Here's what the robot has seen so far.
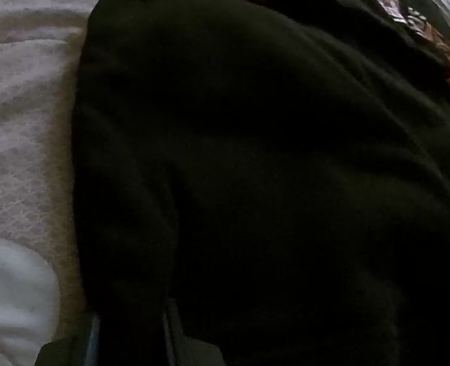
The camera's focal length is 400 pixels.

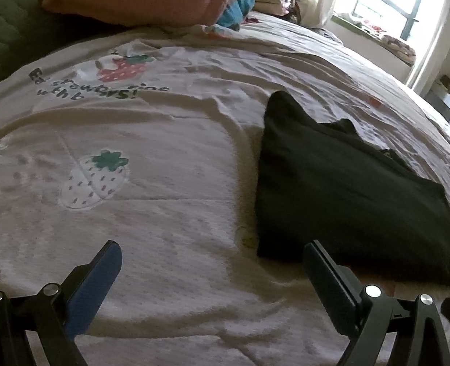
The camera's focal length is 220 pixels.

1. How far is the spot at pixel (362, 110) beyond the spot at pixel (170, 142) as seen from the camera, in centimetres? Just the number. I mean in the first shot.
4.6
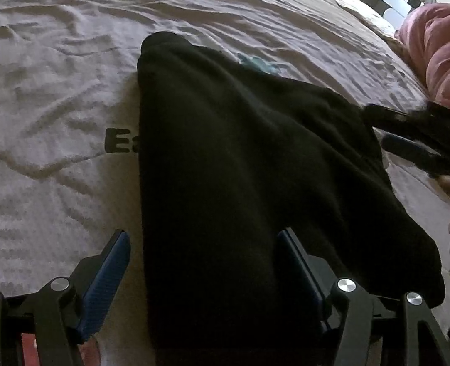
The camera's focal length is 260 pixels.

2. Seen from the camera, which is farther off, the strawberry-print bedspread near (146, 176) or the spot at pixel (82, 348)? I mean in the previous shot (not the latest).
strawberry-print bedspread near (146, 176)
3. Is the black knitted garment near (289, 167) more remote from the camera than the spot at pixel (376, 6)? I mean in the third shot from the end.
no
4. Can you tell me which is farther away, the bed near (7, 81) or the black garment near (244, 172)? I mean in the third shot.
bed
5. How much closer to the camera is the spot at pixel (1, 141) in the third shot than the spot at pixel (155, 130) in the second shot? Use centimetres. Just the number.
9.8
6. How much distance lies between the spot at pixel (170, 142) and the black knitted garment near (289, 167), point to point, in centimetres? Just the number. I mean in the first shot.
5.0
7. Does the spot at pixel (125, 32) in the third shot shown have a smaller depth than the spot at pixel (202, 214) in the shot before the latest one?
no
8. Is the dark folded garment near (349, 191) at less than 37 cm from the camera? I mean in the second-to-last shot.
yes
